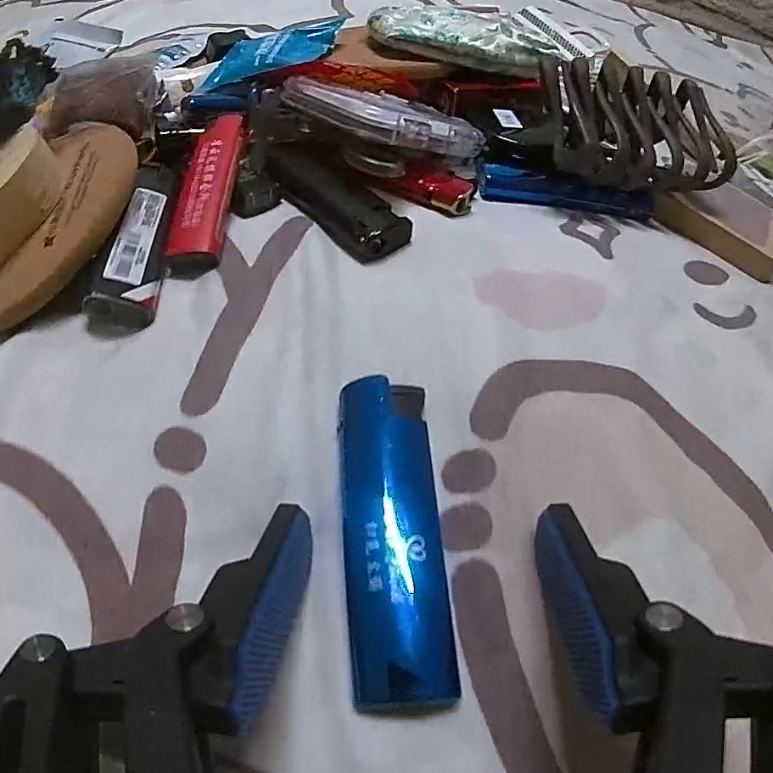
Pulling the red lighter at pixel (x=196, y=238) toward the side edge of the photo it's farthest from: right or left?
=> Right
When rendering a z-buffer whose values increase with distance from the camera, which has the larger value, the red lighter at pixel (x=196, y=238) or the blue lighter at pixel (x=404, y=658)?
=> The red lighter
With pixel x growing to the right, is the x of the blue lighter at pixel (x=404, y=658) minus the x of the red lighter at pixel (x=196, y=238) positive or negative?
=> Positive
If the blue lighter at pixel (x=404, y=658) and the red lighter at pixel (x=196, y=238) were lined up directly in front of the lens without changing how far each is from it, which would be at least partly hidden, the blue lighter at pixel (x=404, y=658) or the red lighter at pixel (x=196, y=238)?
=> The red lighter
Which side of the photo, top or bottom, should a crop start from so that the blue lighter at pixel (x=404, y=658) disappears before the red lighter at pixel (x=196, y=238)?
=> Bottom
